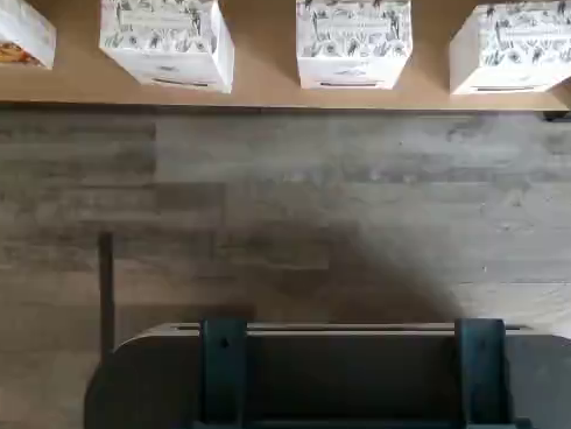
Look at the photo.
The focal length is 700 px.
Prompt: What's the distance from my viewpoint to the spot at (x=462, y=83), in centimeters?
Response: Close to 85.1cm.

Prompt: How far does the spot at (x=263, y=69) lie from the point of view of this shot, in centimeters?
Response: 94.9cm from the camera.

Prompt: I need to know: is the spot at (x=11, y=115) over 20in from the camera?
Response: yes

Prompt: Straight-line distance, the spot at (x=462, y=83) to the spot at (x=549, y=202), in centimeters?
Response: 25.4cm

